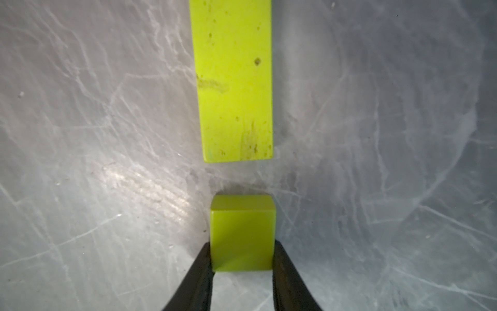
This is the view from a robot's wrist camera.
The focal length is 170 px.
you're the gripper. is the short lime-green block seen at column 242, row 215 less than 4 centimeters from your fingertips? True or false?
true
